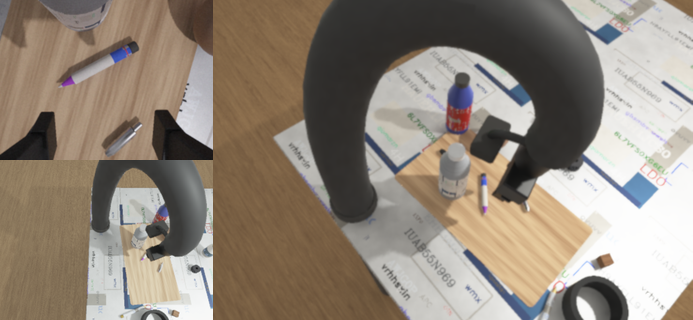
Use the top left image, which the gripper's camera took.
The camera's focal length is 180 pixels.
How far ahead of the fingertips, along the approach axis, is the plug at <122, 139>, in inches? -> 2.6 in or so.
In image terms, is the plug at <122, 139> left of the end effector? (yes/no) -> no
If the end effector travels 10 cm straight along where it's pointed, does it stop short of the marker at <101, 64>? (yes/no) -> no
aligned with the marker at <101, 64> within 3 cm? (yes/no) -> yes
